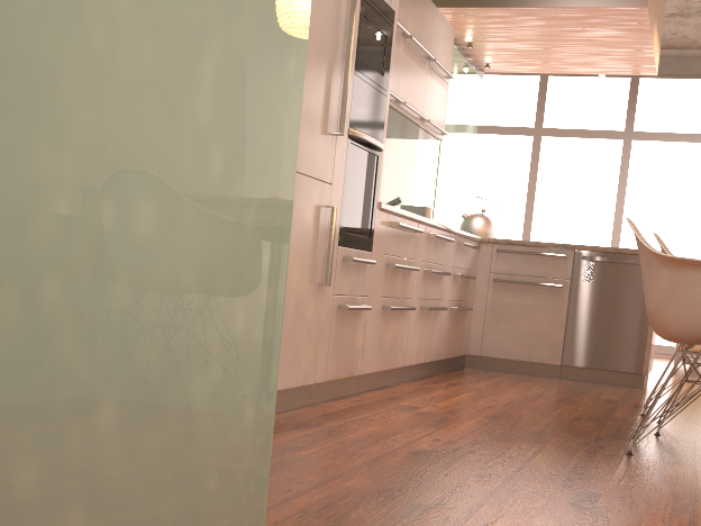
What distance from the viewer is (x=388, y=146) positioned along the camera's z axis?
7.04 meters

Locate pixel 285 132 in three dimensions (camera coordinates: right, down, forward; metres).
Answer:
(-0.09, -0.18, 1.41)

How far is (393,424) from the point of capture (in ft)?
12.2

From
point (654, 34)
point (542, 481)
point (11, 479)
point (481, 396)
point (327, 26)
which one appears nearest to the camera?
point (11, 479)

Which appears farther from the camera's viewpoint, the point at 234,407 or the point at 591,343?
the point at 591,343

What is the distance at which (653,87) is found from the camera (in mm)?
11485

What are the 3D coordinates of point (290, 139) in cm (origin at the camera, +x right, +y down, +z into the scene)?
(-9, -17, 143)

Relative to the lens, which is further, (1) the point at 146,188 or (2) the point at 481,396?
(2) the point at 481,396

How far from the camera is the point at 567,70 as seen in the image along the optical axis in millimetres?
9406

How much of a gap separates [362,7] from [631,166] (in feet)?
26.1

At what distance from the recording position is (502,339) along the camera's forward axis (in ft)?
22.2

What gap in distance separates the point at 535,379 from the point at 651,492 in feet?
11.8

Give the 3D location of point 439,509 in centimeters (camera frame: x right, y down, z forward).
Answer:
(22, 59, 234)

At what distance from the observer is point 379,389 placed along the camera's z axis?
4.91 meters

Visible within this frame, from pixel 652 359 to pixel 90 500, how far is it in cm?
634

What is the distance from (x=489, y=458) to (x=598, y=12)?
16.9 ft

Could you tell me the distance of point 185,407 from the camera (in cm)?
119

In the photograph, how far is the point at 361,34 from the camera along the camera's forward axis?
422 cm

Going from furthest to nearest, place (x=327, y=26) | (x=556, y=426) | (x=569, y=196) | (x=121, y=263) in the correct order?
(x=569, y=196), (x=556, y=426), (x=327, y=26), (x=121, y=263)

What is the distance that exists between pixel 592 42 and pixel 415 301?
389cm

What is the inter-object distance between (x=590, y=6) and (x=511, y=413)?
13.1 feet

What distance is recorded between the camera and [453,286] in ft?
20.4

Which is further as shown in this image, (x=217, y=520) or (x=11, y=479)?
(x=217, y=520)
